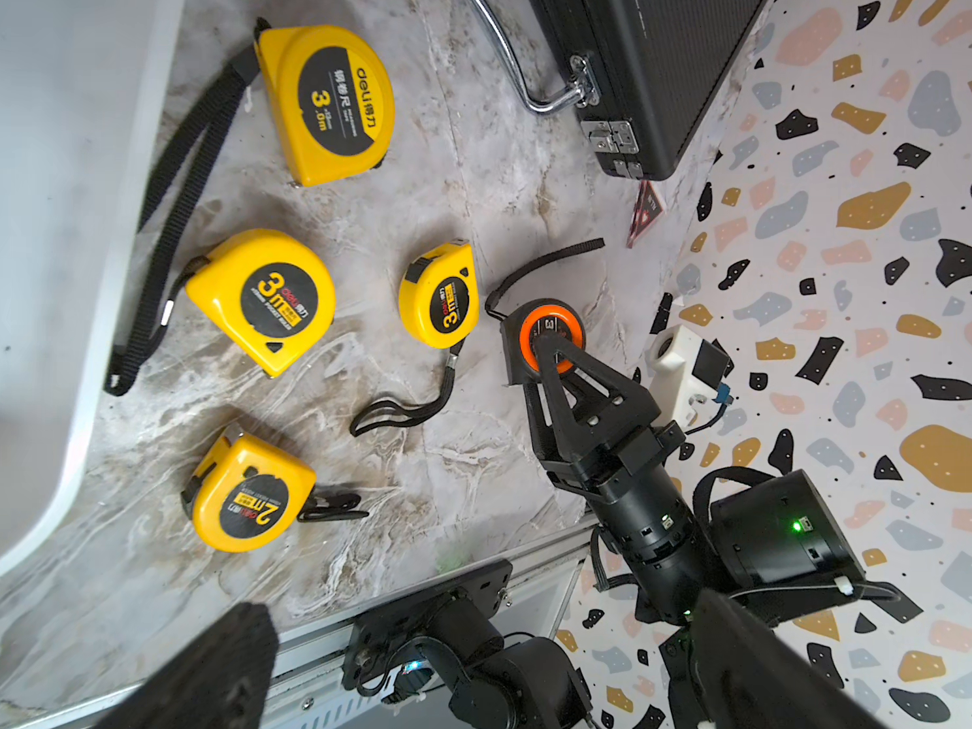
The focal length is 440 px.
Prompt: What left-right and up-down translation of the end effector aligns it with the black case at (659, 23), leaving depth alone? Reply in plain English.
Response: Shift 10.5 cm right and 14.4 cm up.

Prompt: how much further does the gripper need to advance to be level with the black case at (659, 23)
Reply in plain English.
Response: Roughly 26.2 cm ahead of the tips.

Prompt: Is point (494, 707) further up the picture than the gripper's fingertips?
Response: No.

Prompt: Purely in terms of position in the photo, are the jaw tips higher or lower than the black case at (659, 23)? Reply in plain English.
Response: The jaw tips are lower in the photo.

